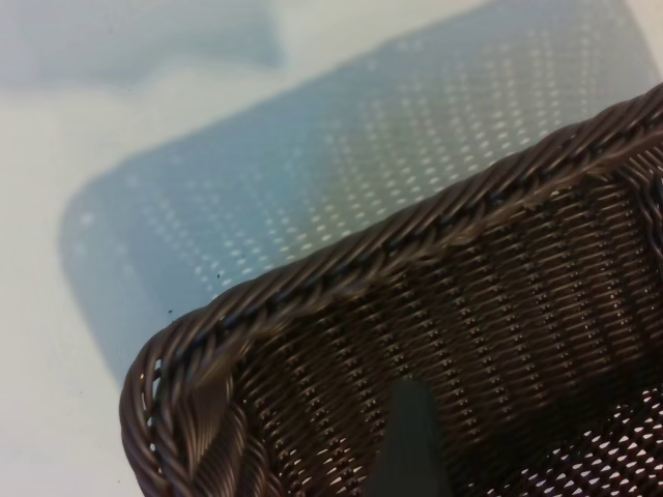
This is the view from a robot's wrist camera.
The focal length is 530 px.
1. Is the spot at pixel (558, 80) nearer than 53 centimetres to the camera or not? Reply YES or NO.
YES
